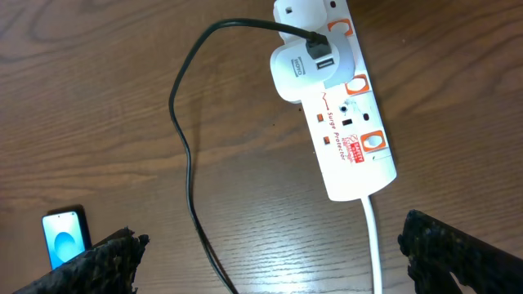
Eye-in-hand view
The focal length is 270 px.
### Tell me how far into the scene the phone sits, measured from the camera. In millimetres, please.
371 millimetres

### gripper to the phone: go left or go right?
left

